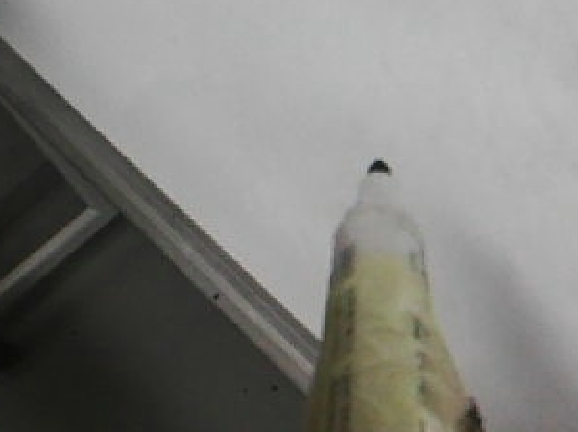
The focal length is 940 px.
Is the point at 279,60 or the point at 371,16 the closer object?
the point at 371,16

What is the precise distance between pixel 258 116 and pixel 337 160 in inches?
1.37

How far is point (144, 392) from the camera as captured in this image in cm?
124.8

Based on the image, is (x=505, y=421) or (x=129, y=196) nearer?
(x=505, y=421)

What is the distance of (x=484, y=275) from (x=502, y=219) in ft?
0.058

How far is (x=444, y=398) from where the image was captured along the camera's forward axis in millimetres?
122

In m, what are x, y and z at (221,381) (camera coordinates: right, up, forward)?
(-0.088, -0.216, 1.231)

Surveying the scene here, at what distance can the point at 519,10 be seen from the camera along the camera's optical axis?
235mm

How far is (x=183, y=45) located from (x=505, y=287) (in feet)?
0.460

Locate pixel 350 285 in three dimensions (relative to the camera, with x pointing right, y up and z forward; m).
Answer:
(0.009, -0.010, 0.138)

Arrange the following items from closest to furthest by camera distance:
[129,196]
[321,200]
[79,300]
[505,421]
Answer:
[505,421], [321,200], [129,196], [79,300]

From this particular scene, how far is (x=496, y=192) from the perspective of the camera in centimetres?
25.0

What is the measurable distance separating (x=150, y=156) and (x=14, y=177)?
967mm

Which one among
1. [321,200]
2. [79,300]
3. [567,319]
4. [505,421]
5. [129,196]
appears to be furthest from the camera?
[79,300]

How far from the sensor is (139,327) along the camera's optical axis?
129.4 centimetres

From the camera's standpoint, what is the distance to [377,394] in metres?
0.116

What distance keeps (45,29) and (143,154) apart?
0.219 ft

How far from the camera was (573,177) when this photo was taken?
23.3 centimetres

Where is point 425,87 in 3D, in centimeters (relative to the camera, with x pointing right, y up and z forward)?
(3.8, 3.5, 26.0)

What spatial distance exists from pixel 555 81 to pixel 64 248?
1.150 m

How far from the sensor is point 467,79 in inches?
9.82

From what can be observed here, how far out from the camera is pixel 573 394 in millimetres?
245

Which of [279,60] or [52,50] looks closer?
[279,60]
